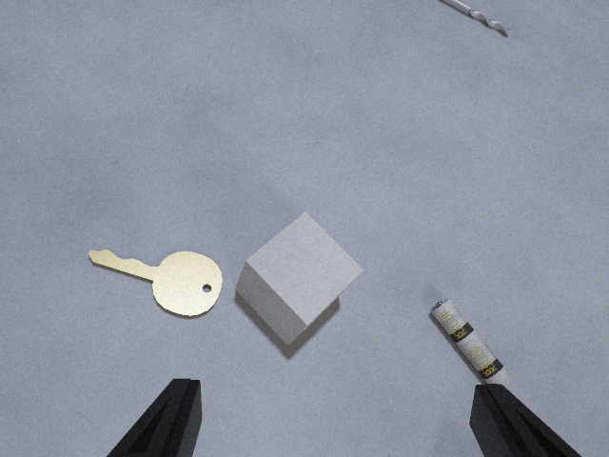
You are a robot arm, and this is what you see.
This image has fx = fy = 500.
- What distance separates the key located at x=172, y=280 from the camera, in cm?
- The depth is 20.9 centimeters.
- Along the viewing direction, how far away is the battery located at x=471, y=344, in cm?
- Close to 22.3 centimeters.
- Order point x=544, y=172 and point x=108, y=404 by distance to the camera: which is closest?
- I'd say point x=108, y=404.
